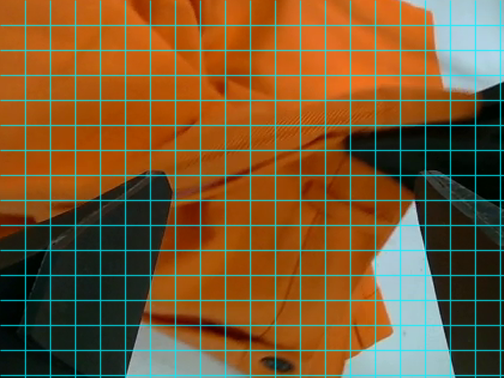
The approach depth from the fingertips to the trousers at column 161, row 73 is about 4 inches.
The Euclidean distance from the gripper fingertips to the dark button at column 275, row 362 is 7 inches.
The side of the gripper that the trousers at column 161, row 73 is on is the left.
